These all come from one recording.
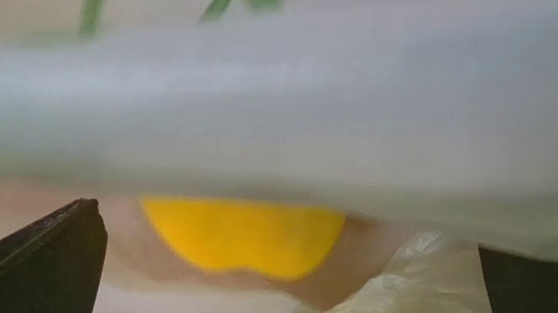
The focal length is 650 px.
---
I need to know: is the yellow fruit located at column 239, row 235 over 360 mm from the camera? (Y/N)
N
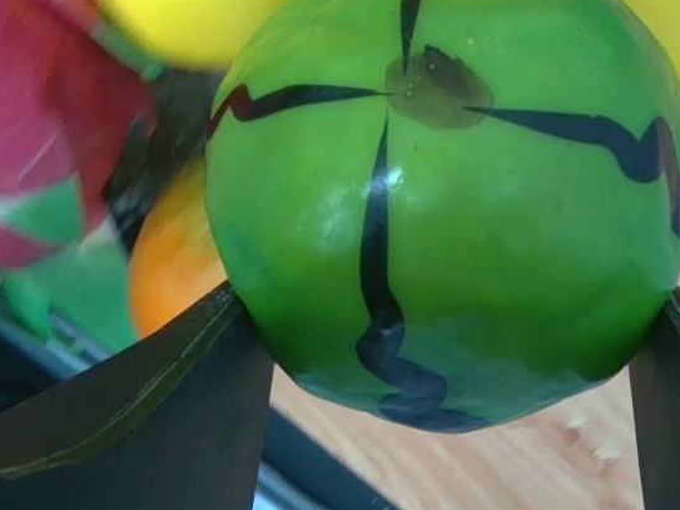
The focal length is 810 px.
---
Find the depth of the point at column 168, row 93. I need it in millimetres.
256 mm or so.
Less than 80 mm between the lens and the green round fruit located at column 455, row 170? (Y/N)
N
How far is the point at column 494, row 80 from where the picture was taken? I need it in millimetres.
Close to 98 mm.
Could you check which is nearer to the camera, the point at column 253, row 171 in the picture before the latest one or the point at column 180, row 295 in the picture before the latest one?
I'd say the point at column 253, row 171 in the picture before the latest one.
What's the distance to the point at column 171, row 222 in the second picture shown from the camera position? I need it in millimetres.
About 208 mm from the camera.
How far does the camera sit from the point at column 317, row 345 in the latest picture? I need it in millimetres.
Looks like 114 mm.
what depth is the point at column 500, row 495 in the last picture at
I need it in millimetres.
Roughly 379 mm.
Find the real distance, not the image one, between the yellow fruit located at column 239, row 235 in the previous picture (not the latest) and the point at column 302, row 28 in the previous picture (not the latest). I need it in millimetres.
It comes to 63 mm.
